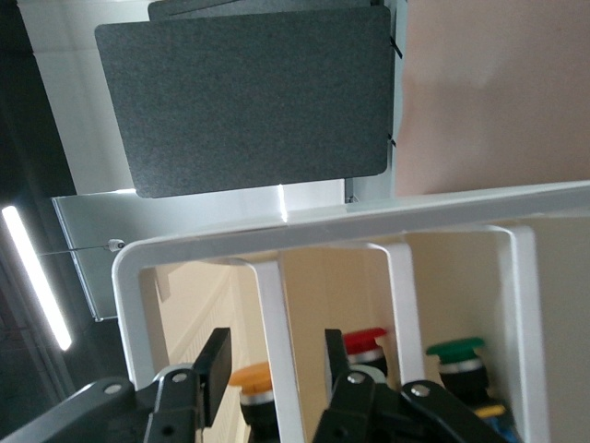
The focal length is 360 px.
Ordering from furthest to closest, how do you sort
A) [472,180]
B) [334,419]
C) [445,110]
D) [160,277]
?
[445,110] → [472,180] → [160,277] → [334,419]

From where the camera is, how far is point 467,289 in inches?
9.29

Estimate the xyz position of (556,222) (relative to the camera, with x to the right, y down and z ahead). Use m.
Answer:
(0.148, -0.001, 0.203)

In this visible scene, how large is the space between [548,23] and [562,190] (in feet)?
0.56

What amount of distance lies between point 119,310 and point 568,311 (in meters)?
0.26

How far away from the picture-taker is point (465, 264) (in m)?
0.23

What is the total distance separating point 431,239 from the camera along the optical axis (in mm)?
210

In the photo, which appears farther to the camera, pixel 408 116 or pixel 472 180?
pixel 408 116

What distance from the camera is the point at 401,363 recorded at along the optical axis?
18.5 centimetres

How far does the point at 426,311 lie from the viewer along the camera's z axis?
9.12 inches

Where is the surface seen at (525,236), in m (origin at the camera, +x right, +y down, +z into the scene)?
(0.119, 0.006, 0.185)

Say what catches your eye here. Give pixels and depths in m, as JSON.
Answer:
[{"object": "button", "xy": [253, 376], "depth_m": 0.212}]

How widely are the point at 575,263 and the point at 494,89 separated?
194 mm

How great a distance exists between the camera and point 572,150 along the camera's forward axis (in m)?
0.26

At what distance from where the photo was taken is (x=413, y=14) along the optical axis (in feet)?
1.62

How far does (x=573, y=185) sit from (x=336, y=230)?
0.13 m

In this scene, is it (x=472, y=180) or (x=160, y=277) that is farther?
(x=472, y=180)

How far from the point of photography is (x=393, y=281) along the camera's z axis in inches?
7.13
